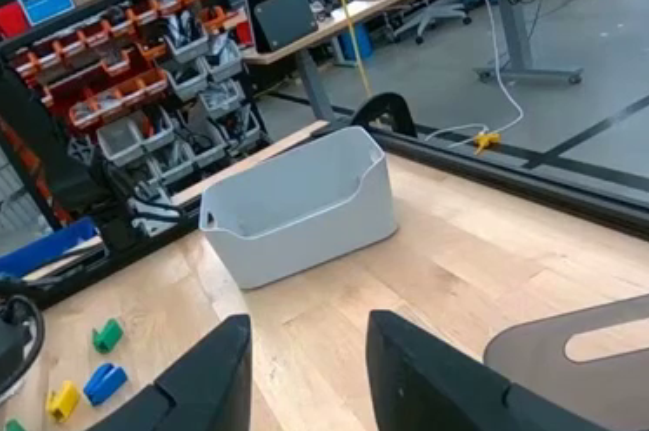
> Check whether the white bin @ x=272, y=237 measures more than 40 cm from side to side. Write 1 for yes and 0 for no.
0
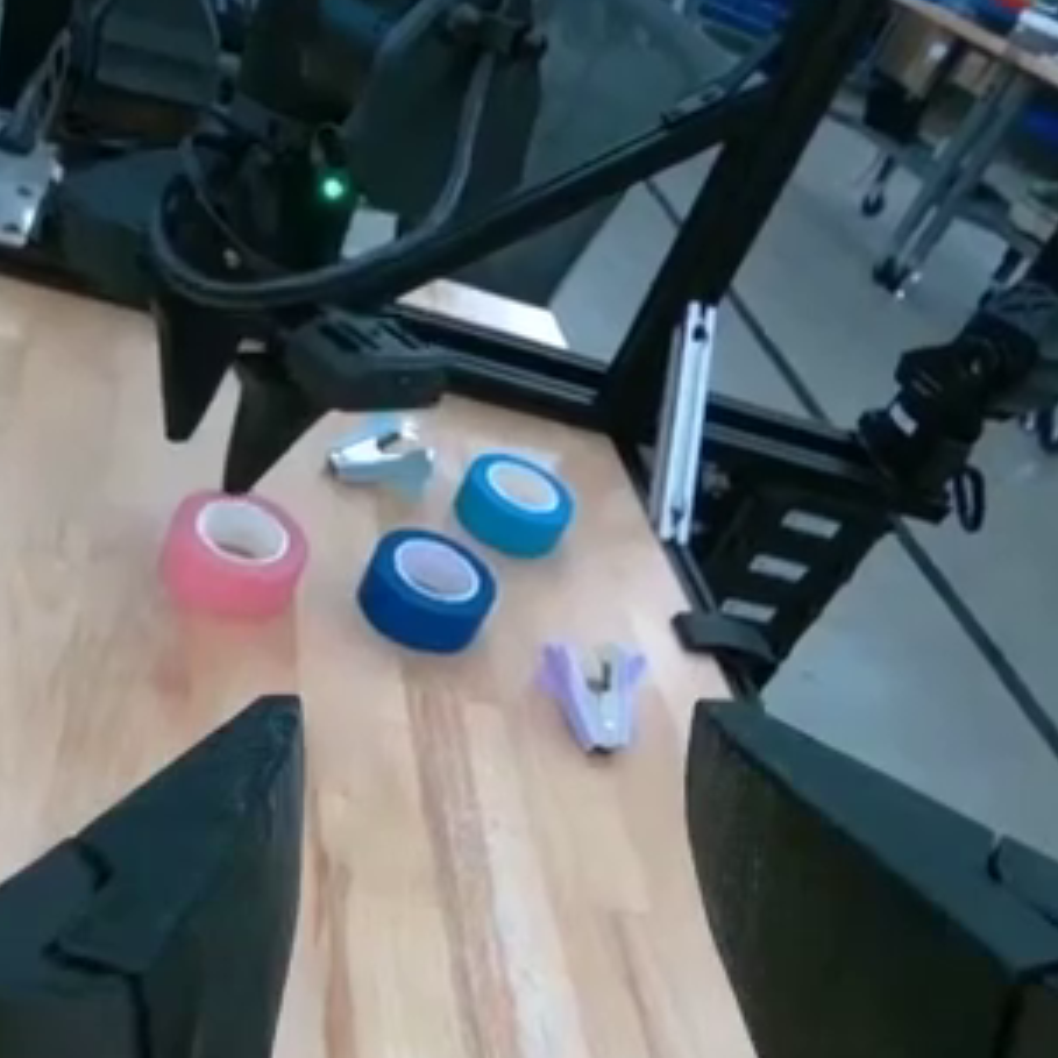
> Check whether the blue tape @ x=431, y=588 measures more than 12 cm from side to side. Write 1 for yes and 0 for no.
0
